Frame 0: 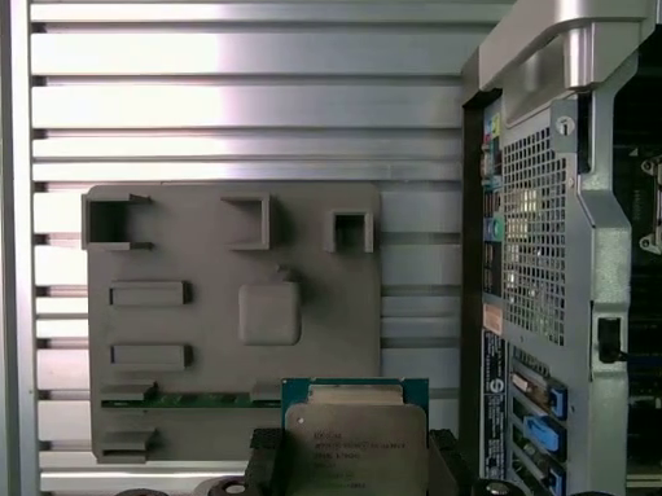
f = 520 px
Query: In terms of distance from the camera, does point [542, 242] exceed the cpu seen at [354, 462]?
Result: Yes.
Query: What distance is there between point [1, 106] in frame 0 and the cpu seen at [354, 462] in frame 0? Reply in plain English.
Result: 0.384 metres or so.
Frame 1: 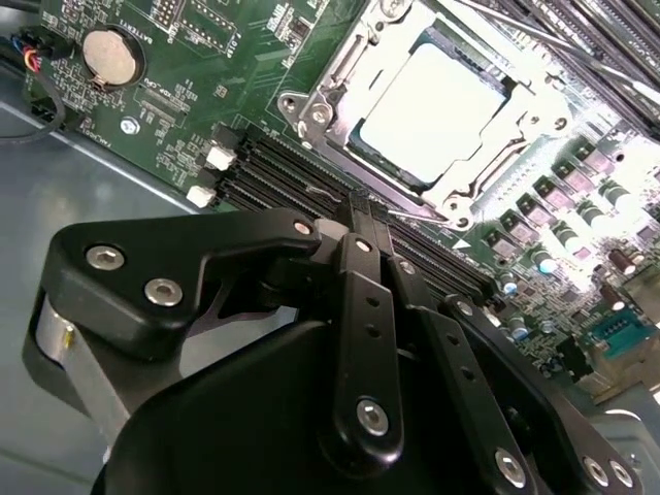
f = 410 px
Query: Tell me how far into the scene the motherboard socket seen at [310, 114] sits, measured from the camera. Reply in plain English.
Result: The camera is 0.163 metres from the motherboard socket seen at [310, 114].
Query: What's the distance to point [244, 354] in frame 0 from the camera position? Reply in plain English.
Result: Roughly 0.384 metres from the viewpoint.
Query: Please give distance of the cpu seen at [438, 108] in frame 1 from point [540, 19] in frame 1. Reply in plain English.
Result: Just about 0.045 metres.
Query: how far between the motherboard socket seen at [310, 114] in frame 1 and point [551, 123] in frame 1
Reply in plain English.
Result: Estimated: 0.096 metres.
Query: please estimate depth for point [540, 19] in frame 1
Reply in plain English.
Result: Depth: 0.142 metres.
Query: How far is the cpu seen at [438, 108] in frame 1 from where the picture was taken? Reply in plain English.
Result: Estimated at 0.155 metres.
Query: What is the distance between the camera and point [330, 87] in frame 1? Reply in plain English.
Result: 0.156 metres from the camera.
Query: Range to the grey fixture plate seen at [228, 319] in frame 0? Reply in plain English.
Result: Somewhere near 0.383 metres.
